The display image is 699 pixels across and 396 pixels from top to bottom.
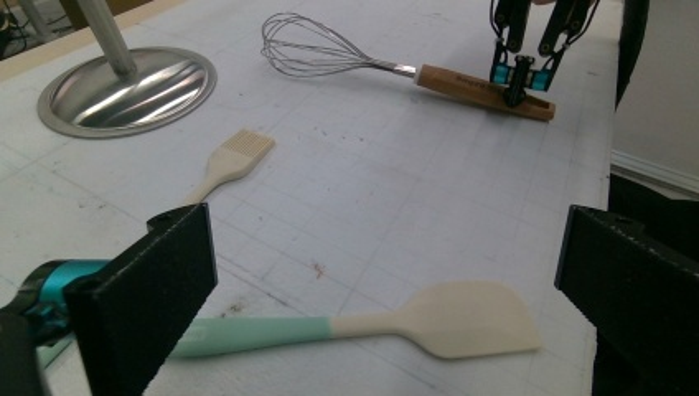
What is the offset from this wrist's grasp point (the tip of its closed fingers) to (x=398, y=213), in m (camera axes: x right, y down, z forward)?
(0.022, 0.003, 0.123)

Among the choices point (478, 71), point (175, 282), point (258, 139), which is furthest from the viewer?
point (478, 71)

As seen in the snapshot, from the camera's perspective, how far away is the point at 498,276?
0.207m

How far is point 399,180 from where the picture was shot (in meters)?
0.256

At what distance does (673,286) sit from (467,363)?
127mm

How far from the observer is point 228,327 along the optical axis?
18.0 centimetres

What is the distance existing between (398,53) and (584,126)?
19.2 cm

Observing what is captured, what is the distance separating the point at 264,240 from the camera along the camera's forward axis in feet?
0.720

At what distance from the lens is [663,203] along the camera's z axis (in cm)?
36.8

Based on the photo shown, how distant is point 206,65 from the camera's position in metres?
0.351

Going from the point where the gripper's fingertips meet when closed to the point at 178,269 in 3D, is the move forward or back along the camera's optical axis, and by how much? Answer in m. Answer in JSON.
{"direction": "back", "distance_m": 0.037}

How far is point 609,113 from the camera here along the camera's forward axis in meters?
0.318

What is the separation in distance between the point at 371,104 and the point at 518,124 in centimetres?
12.7

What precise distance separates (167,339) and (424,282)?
0.155m

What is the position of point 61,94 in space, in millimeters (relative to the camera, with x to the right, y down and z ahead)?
(-251, -89, 309)

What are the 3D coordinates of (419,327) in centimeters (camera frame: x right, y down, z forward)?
(3.6, 6.7, 18.4)

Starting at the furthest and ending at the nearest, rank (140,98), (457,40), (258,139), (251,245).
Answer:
(457,40)
(140,98)
(258,139)
(251,245)

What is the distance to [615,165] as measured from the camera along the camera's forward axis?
1.199 meters

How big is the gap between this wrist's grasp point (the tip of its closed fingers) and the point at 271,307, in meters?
0.106

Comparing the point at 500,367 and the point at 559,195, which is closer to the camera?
the point at 500,367

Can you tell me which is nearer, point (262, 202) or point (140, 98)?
point (262, 202)

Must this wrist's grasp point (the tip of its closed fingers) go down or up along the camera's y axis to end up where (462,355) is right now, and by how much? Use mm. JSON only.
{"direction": "down", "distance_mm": 70}

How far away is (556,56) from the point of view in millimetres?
272

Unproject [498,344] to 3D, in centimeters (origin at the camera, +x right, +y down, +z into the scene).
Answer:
(7.5, 7.4, 18.0)

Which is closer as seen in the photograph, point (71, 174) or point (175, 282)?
point (175, 282)

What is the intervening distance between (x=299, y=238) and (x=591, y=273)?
16.3 cm

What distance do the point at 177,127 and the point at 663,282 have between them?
1.008ft
